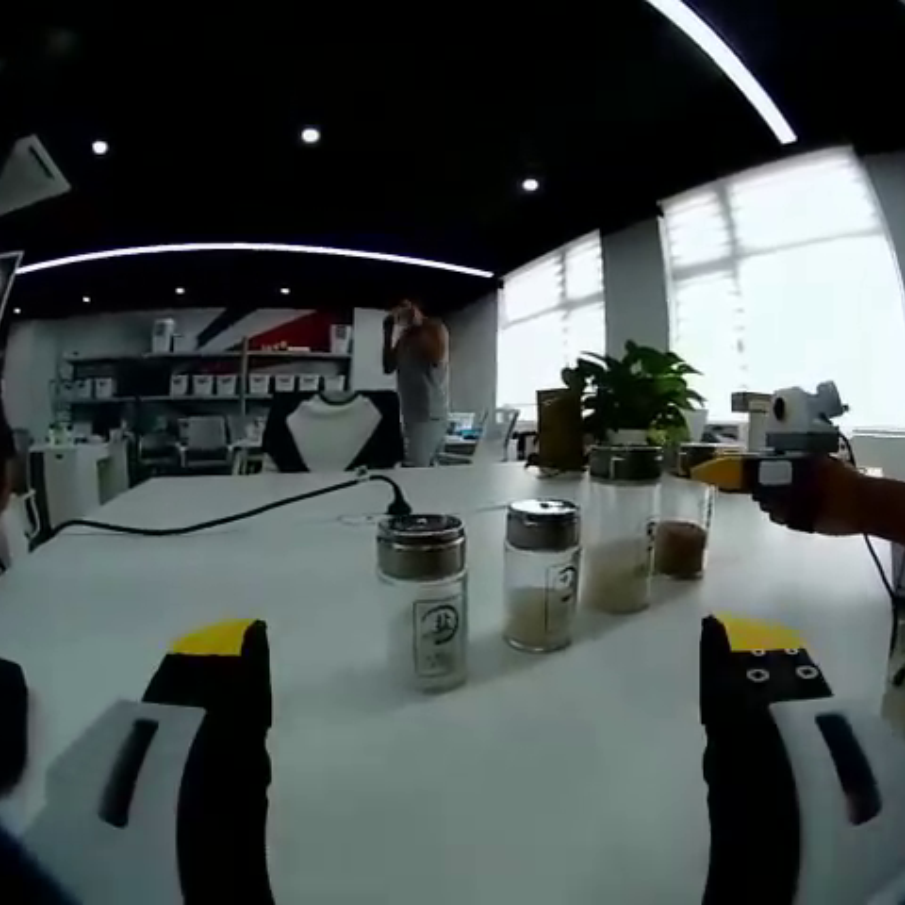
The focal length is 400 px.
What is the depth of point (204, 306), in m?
4.06
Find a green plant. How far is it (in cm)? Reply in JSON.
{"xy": [636, 391], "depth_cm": 94.4}
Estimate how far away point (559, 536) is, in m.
0.22
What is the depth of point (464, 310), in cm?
509.7
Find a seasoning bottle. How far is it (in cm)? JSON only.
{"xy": [540, 526], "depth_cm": 21.9}
